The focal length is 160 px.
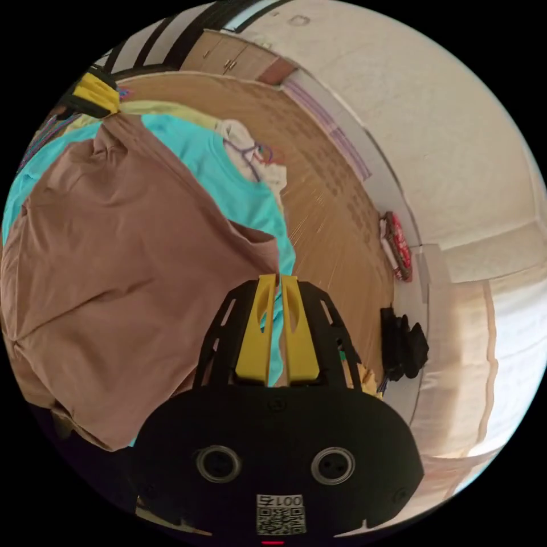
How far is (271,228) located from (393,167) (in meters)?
1.61

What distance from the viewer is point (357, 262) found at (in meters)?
0.71

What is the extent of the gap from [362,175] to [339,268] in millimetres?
1299

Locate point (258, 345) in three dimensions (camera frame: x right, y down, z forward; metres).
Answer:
(-0.008, 0.031, 0.070)

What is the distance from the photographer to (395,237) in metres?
1.07

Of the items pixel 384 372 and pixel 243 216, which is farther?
pixel 384 372

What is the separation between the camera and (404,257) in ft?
3.67

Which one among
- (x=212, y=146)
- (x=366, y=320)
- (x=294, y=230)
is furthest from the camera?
(x=366, y=320)

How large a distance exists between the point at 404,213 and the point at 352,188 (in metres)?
0.83

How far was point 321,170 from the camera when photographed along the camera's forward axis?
0.72 meters

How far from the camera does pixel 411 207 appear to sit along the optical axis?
3.929ft

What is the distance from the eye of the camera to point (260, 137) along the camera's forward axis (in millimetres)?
466

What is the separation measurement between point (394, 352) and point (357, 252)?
0.61 metres

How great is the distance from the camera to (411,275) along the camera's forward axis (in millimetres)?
1243

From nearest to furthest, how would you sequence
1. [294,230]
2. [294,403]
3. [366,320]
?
1. [294,403]
2. [294,230]
3. [366,320]

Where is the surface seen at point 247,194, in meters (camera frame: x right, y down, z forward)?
(-0.061, -0.187, 0.324)

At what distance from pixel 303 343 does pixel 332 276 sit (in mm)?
503

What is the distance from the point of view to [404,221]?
4.343 feet

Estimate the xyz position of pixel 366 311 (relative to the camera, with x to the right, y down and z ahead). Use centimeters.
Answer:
(42.9, 15.8, 67.3)

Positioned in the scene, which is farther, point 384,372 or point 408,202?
point 408,202

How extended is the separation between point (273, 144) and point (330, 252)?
1.594 feet

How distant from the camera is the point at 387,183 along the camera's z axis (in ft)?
3.84

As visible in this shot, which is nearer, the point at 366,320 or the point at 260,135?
the point at 260,135
